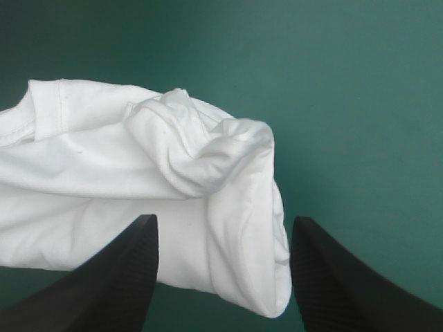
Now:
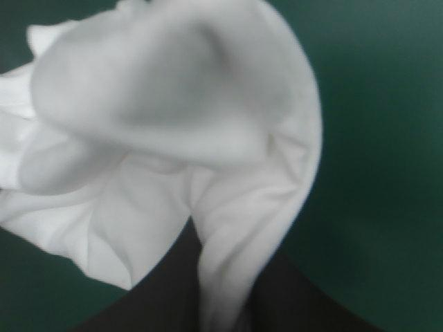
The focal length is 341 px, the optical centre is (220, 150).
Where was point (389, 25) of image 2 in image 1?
[257, 69]
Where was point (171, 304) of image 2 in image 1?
on the gripper
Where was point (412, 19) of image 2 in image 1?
[267, 66]
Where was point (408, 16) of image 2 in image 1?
[265, 65]
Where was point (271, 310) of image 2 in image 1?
on the gripper
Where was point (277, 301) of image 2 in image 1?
on the gripper
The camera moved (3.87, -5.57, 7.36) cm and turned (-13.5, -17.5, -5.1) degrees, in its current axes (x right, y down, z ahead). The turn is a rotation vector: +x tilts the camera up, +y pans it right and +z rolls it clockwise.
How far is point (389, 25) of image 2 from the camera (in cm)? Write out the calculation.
In image 1: (257, 69)
Lens distortion: small
Without the rotation = (257, 69) rotated by (13.5, 17.5, 5.1) degrees = (392, -26)
Shift in y = -26 - 25 = -51 px
Pixels from centre = -26 - 150 = -176 px
Depth = (focal length * move down - pixels from centre * move ahead) / shift = (341 * (-5.57) - (-176) * 7.36) / (-51) = (-1899.37 - (-1295.36)) / (-51) = -604.01 / (-51) = 11.8 cm
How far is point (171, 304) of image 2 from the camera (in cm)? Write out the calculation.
In image 1: it moves with the camera, so can't triangulate
Depth: about 6.8 cm
